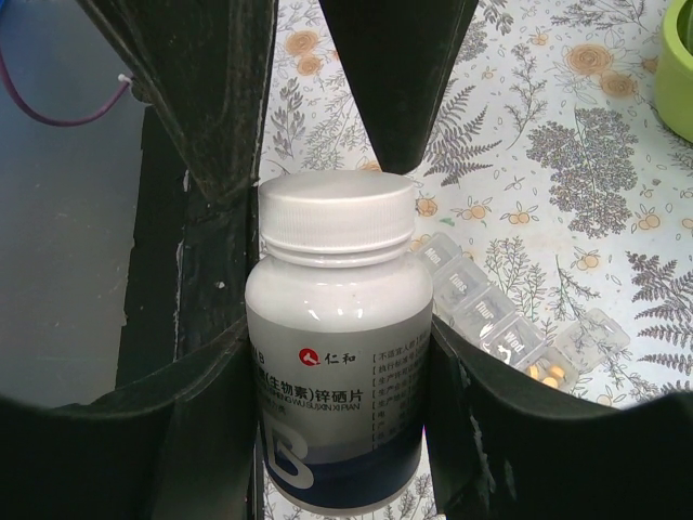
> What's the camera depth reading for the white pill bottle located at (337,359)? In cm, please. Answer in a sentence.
The photo places the white pill bottle located at (337,359) at a depth of 9.6 cm.
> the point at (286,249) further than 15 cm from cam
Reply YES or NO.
NO
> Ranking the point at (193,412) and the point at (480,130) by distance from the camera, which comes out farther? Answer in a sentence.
Checking the point at (193,412) against the point at (480,130), the farther from the camera turns out to be the point at (480,130).
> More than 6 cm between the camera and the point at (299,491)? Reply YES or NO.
YES
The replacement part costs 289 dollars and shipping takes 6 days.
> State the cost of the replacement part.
The replacement part costs 289 dollars.
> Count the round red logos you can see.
One red logo.
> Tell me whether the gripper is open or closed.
The gripper is closed around a white bottle.
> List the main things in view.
White pill bottle, clear pill organizer with yellowish pills, green container, floral-patterned surface, black gripper.
